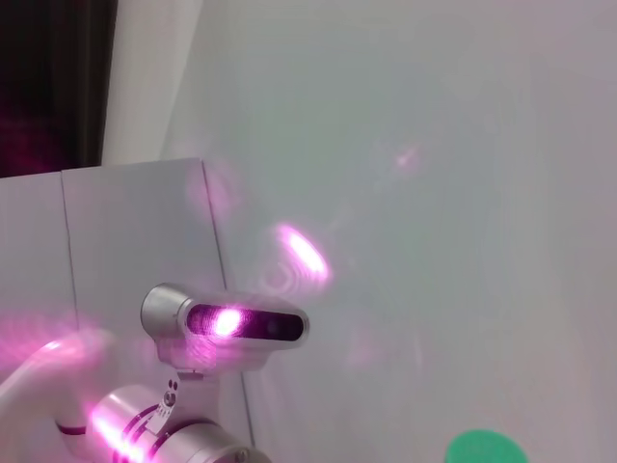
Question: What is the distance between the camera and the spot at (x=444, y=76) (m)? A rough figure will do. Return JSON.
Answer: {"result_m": 0.70}

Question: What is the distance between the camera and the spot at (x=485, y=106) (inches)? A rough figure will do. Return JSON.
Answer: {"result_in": 25}

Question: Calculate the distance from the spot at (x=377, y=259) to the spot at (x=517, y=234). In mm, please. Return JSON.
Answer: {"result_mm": 291}

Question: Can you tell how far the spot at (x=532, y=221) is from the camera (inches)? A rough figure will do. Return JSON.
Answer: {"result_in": 24}

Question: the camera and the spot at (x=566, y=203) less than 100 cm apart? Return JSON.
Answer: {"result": true}

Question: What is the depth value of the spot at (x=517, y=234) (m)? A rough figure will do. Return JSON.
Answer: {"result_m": 0.63}

